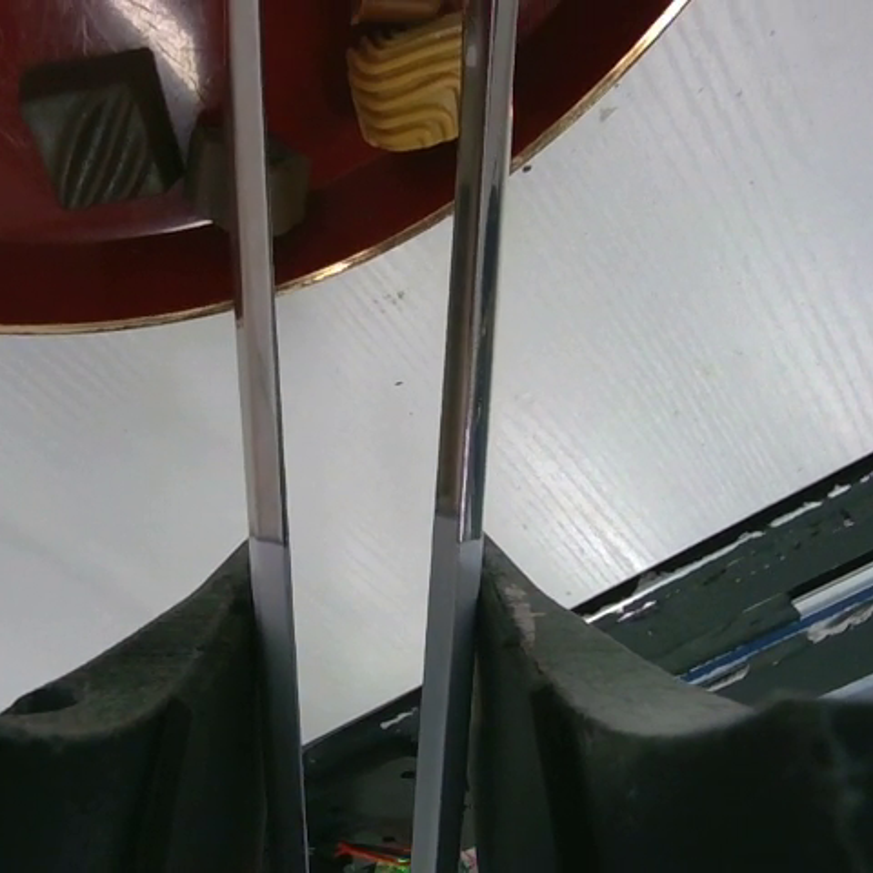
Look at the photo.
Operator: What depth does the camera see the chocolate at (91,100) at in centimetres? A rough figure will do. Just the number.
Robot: 15
